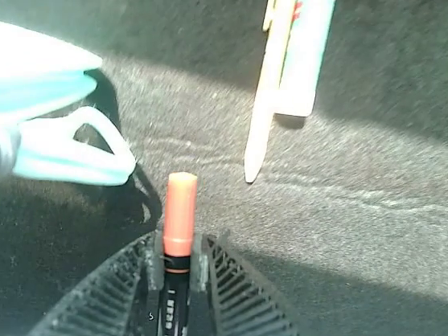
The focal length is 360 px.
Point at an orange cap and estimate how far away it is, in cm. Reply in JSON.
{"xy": [180, 211], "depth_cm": 13.3}
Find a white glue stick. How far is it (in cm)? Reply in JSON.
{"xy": [307, 56], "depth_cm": 21.3}
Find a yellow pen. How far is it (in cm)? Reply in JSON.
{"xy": [265, 105], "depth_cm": 22.3}
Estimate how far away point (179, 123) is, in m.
0.226
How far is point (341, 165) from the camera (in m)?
0.231
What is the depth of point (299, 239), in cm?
24.1
